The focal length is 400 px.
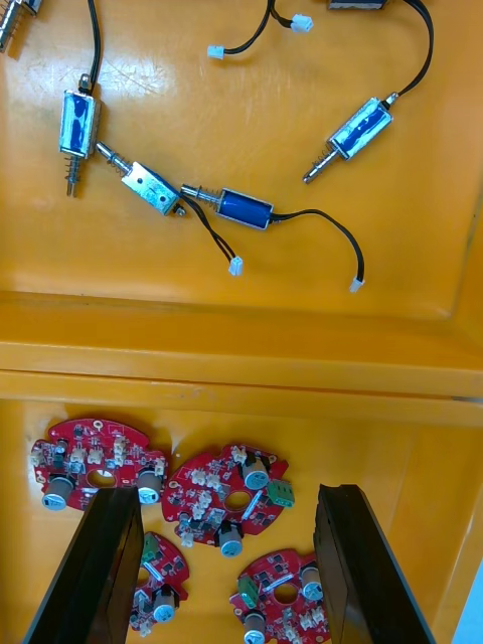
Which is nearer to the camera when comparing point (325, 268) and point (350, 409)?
point (350, 409)

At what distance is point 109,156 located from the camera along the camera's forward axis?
0.212 metres

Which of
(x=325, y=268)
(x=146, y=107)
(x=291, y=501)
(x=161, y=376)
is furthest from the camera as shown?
(x=291, y=501)

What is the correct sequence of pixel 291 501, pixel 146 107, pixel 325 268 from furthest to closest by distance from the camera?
pixel 291 501 → pixel 325 268 → pixel 146 107

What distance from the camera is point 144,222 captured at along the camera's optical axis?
0.758 ft

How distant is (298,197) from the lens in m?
0.228

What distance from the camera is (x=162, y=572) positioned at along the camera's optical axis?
0.303 metres

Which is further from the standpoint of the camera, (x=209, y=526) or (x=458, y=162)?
(x=209, y=526)

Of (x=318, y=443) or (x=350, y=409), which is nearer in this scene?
(x=350, y=409)

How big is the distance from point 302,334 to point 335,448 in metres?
0.108

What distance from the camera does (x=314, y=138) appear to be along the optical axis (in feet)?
0.718

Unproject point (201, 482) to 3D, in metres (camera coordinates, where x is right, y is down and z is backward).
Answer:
(-0.020, 0.114, -0.265)

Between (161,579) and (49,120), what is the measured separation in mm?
328

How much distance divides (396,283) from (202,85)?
161 millimetres

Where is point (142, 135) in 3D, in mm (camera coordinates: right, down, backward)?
(-49, -97, -217)

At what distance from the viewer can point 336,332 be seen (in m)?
0.224

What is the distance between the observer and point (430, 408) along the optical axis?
198mm

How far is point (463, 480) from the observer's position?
0.227 metres

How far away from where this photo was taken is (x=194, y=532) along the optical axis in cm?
28.3

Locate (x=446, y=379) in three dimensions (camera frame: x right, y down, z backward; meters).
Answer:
(0.105, 0.033, -0.193)

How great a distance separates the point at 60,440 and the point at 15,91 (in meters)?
0.207

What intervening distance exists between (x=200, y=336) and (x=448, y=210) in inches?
6.45

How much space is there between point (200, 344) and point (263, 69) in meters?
0.149
